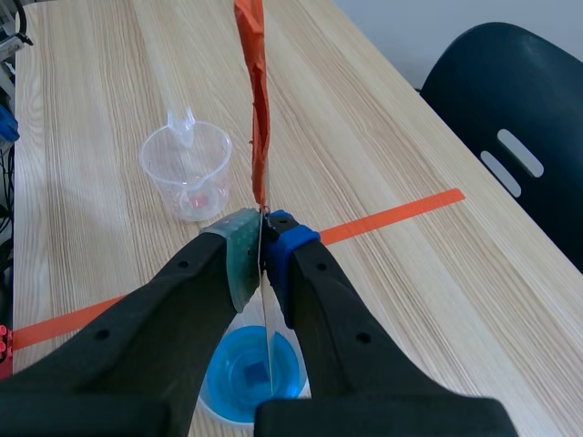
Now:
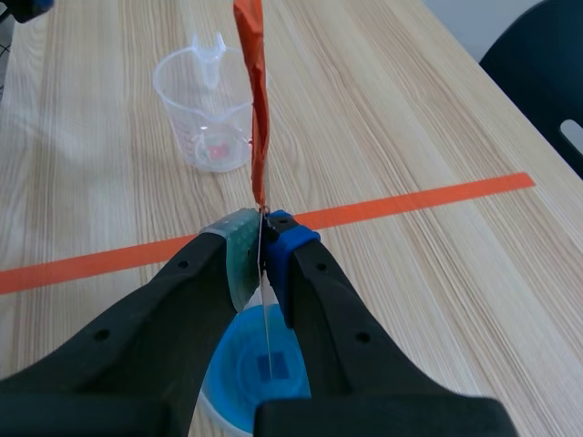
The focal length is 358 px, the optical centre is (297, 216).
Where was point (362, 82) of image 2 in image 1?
[316, 123]
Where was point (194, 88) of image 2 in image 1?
[173, 154]
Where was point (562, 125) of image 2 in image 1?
[497, 136]
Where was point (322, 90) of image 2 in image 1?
[282, 135]
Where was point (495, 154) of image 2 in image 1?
[431, 175]
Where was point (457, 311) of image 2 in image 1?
[401, 313]
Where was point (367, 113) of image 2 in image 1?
[322, 151]
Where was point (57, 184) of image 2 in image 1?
[71, 245]
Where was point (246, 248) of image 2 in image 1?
on the gripper
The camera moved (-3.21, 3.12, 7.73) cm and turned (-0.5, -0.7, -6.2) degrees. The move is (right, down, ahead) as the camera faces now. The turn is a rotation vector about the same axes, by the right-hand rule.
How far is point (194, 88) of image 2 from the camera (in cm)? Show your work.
In image 1: (173, 154)
Lens distortion: small
Without the rotation = (173, 154) rotated by (0.5, 0.7, 6.2) degrees = (185, 138)
Shift in y = 138 - 88 = 50 px
Pixels from centre = 138 - 216 = -78 px
Depth = (focal length * move down - pixels from centre * move ahead) / shift = (358 * 3.12 - (-78) * 7.73) / 50 = (1116.96 - (-602.94)) / 50 = 1719.9 / 50 = 34.4 cm
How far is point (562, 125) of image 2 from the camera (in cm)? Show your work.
In image 1: (497, 136)
Lens distortion: small
Without the rotation = (497, 136) rotated by (0.5, 0.7, 6.2) degrees = (511, 155)
Shift in x = 511 - 562 = -51 px
Pixels from centre = 511 - 297 = 214 px
Depth = (focal length * move right - pixels from centre * move ahead) / shift = (358 * (-3.21) - 214 * 7.73) / (-51) = (-1149.18 - 1654.22) / (-51) = -2803.4 / (-51) = 55.0 cm
